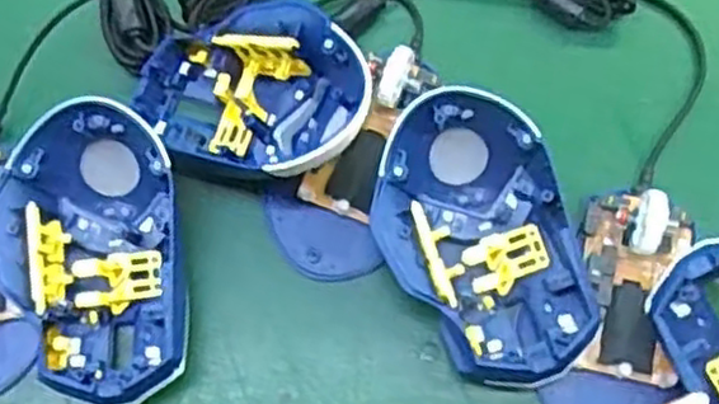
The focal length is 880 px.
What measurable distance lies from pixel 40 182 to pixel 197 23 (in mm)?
99

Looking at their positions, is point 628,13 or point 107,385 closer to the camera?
point 107,385

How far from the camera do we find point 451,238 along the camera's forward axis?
1.234 feet

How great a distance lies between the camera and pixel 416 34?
0.42 m

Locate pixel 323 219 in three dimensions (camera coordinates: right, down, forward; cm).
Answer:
(-1.6, 0.8, 38.8)

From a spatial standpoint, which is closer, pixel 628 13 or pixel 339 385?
pixel 339 385

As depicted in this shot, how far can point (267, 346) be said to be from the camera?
1.235ft

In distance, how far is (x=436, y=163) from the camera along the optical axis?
388 millimetres

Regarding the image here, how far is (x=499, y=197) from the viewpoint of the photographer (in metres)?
0.38

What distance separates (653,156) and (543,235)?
0.231ft

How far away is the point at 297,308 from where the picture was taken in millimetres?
381

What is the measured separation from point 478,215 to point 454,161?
0.03m

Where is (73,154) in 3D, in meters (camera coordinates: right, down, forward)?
(-0.122, -0.020, 0.373)

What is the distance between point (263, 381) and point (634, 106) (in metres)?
0.21

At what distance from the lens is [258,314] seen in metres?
0.38

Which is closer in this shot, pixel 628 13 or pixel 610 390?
pixel 610 390

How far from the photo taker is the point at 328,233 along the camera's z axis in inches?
15.21

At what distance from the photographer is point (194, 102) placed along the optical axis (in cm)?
40.3

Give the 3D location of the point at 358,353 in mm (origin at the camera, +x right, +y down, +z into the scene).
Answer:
(0, 65, 375)

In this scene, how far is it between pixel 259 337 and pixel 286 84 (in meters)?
0.11

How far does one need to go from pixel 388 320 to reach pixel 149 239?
0.355ft
